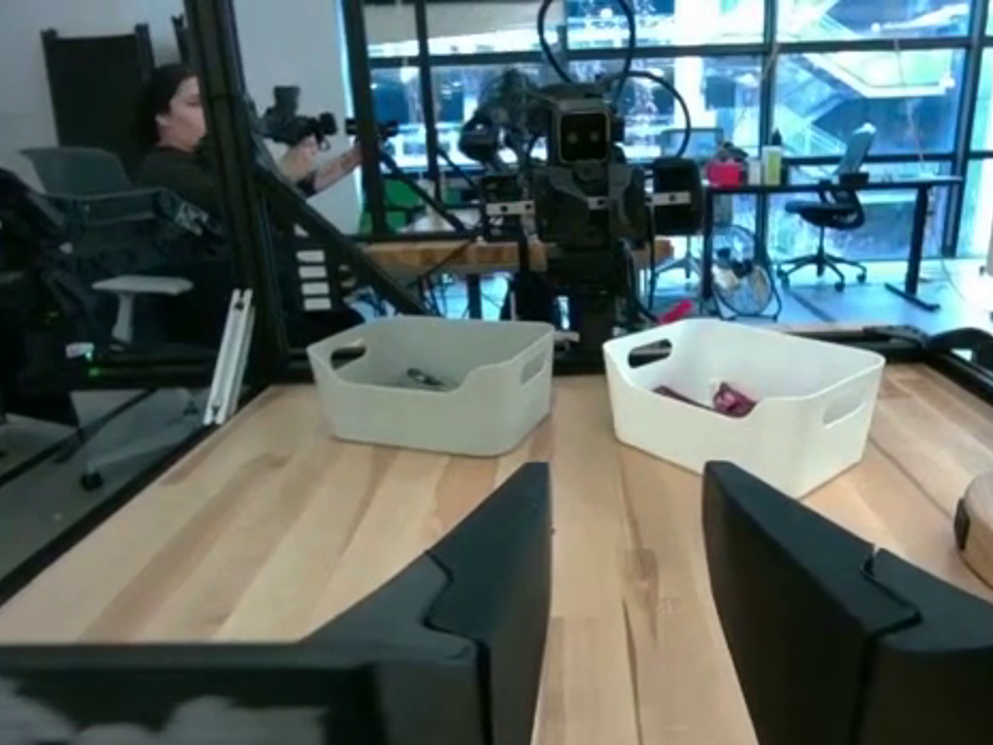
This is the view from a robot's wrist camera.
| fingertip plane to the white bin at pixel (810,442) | 31.9 cm |
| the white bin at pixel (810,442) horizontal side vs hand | Right |
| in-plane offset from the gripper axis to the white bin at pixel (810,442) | Right by 14.3 cm, down by 14.3 cm |
